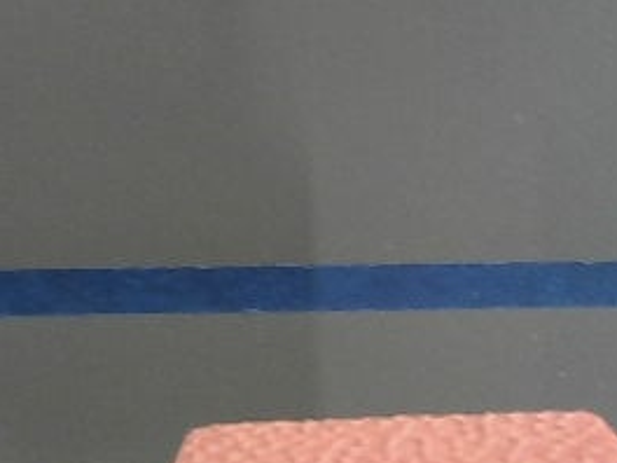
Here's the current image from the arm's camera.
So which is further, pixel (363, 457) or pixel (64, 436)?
pixel (64, 436)
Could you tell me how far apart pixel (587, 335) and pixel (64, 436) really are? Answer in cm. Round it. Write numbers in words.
thirteen centimetres
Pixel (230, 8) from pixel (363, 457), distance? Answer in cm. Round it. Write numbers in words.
fourteen centimetres
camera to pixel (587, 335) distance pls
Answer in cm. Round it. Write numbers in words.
twenty-six centimetres
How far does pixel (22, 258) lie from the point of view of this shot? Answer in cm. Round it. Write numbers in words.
twenty-five centimetres
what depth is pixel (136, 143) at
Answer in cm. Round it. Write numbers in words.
twenty-five centimetres
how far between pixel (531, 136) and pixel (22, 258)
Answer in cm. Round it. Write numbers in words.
twelve centimetres
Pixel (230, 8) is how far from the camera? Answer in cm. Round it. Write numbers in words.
twenty-five centimetres
